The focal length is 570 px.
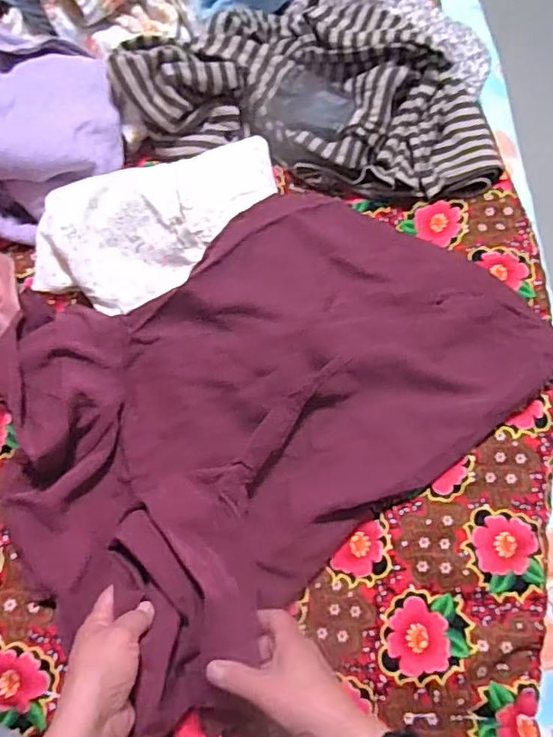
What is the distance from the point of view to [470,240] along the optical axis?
66.3 cm

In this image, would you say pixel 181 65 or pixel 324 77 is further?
pixel 324 77

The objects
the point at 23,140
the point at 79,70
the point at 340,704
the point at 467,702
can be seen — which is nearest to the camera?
the point at 340,704

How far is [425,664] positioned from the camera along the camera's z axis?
50.1cm

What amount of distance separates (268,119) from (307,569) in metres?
0.532

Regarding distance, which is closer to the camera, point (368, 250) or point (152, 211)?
point (152, 211)

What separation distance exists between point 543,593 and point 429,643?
0.381 ft

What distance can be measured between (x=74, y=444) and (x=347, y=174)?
1.479 feet

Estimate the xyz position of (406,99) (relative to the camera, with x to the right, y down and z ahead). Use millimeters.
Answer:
(160, -330, 705)

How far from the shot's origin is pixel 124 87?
25.67 inches

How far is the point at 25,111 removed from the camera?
62.9cm

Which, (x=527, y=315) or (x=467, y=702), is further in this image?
(x=527, y=315)

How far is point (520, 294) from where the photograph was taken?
2.076 ft

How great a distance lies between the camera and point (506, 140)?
76.5 cm

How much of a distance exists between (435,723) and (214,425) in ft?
1.065

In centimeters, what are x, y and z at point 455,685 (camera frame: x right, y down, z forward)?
(15.4, 27.3, 49.6)

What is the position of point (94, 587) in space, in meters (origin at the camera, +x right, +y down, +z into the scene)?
(-0.162, 0.194, 0.505)

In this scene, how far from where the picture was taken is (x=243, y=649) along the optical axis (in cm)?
48.2

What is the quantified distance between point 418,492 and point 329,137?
0.439 m

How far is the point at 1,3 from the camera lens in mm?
709

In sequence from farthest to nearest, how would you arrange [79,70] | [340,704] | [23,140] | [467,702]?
[79,70] → [23,140] → [467,702] → [340,704]

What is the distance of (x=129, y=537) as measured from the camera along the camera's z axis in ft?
1.591

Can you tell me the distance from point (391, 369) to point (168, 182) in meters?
0.304
